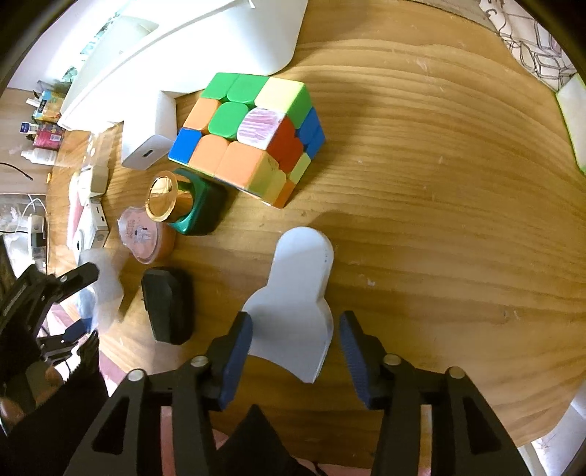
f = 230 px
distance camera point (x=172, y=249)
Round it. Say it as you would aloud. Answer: seventeen centimetres
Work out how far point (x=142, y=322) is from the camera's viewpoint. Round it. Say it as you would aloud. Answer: nineteen centimetres
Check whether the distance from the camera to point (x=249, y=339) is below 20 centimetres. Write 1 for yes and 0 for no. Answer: 1
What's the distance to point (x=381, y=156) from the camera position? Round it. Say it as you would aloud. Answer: thirteen centimetres
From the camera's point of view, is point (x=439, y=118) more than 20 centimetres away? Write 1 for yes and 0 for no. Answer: 0
